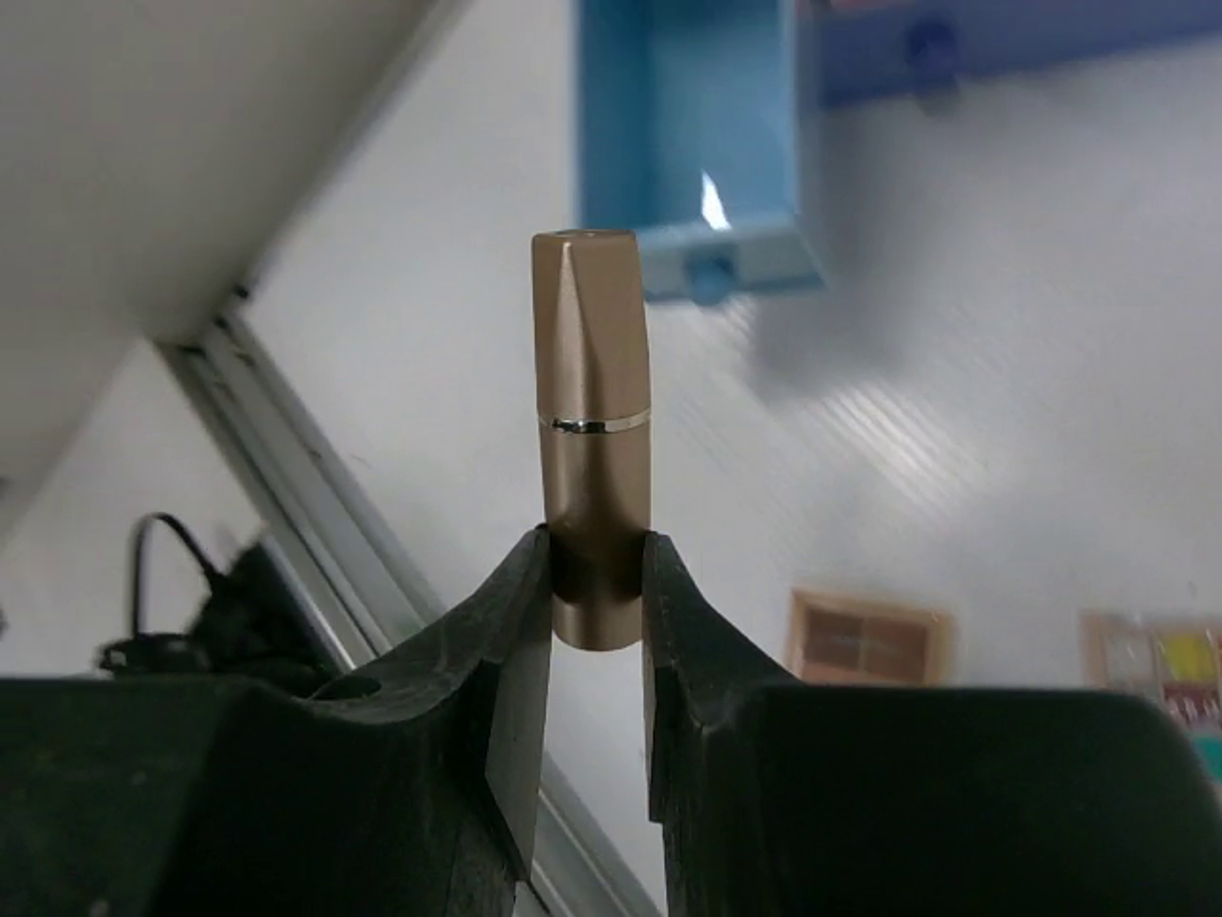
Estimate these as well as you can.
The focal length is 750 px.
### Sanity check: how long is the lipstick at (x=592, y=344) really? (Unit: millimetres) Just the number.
76

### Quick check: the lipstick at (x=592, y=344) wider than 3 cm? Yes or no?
No.

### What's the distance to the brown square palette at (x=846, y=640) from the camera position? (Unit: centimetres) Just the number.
34.0

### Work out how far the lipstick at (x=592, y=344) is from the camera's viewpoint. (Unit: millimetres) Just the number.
122

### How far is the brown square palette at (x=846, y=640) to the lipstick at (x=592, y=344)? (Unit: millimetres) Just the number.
263

